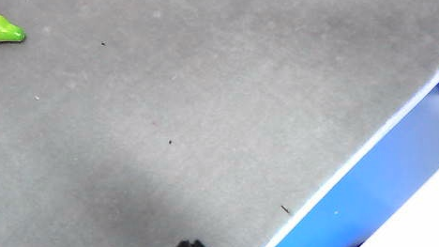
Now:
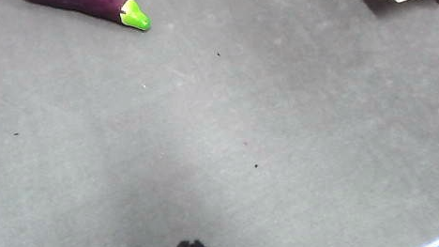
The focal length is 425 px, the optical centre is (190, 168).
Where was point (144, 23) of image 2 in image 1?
[18, 34]
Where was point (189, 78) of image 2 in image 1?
[81, 76]
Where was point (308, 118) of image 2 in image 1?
[206, 81]
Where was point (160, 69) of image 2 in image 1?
[49, 75]
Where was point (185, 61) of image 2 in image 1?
[71, 60]
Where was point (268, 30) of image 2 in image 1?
[145, 6]
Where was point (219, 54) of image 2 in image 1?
[103, 43]
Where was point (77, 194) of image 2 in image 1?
[1, 228]
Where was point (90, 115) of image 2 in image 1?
out of view
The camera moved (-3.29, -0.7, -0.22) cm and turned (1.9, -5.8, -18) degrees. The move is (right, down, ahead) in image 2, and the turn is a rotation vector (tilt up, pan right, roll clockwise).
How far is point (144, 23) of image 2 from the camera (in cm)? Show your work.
Same point in image 1: (18, 34)
Lens distortion: small
Without the rotation = (18, 34) rotated by (-1.9, 5.8, 18) degrees = (112, 15)
Shift in x = 112 − 144 = -32 px
Pixels from centre = 112 − 190 = -78 px
Depth = (focal length × move right − pixels from centre × move ahead) / shift = (425 × (-3.29) − (-78) × (-0.22)) / (-32) = (-1398.25 − 17.16) / (-32) = -1415.41 / (-32) = 44.2 cm
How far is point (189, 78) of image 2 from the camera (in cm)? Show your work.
Same point in image 1: (81, 76)
Lens distortion: small
Without the rotation = (81, 76) rotated by (-1.9, 5.8, 18) degrees = (156, 70)
Shift in x = 156 − 189 = -33 px
Pixels from centre = 156 − 190 = -34 px
Depth = (focal length × move right − pixels from centre × move ahead) / shift = (425 × (-3.29) − (-34) × (-0.22)) / (-33) = (-1398.25 − 7.48) / (-33) = -1405.73 / (-33) = 42.6 cm
